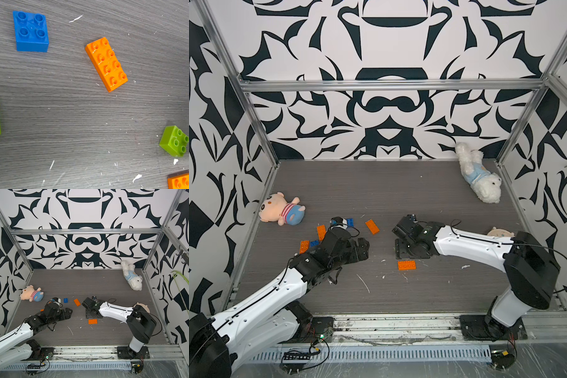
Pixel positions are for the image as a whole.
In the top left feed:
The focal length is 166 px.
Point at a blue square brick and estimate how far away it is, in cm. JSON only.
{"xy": [31, 31], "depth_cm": 17.1}
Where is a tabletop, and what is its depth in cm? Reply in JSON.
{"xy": [171, 45], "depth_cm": 29.8}
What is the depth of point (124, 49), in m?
0.248
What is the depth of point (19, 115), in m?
0.171
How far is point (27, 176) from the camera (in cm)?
16.5
